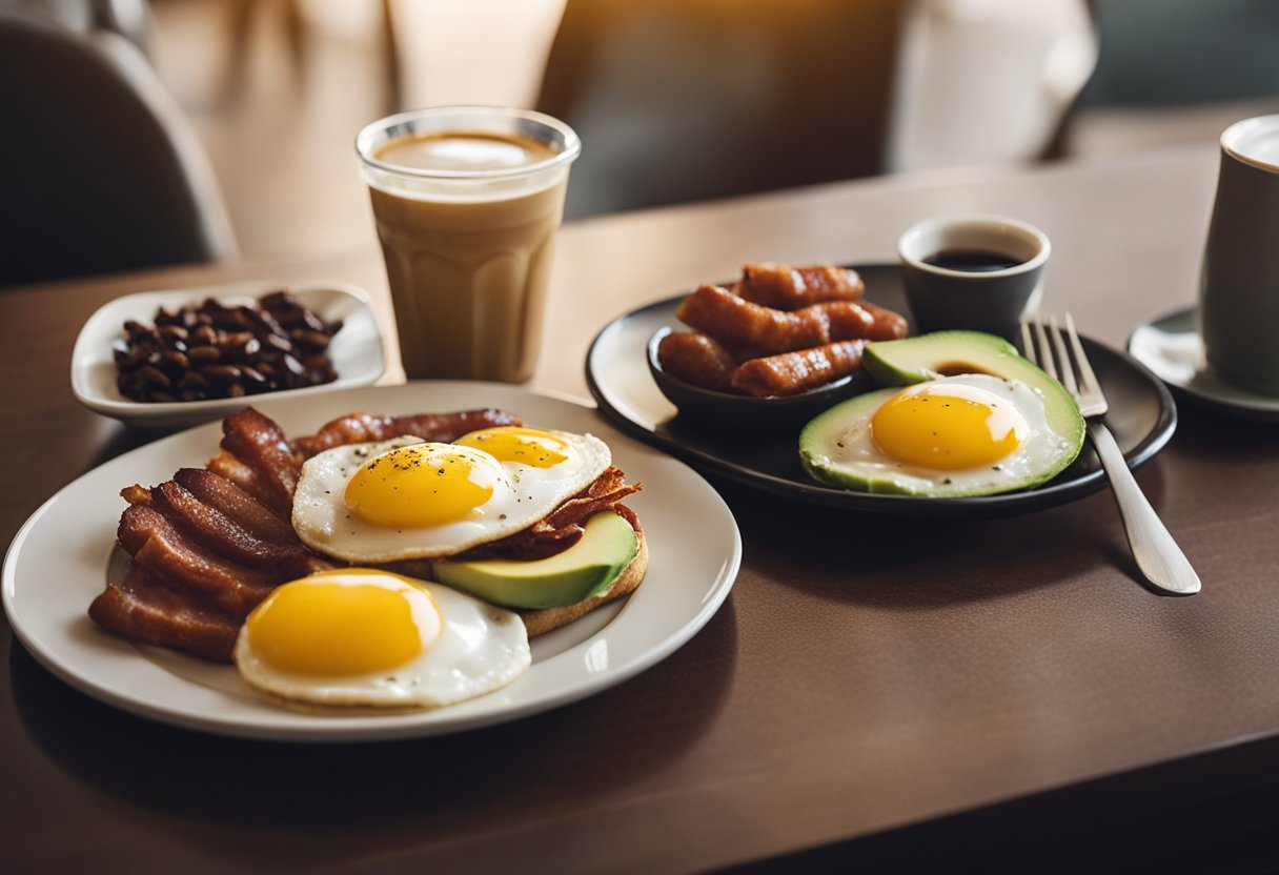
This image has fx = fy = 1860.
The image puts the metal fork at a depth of 0.68 metres.
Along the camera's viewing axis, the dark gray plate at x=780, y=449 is 0.70 metres out.
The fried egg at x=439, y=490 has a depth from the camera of 0.62 metres.
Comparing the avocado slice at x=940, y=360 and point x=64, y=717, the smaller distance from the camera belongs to point x=64, y=717.
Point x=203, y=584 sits 0.60 metres from the camera.
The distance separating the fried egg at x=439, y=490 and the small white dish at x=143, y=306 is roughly 0.23 metres.
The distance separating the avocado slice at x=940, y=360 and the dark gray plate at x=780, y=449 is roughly 0.07 metres.
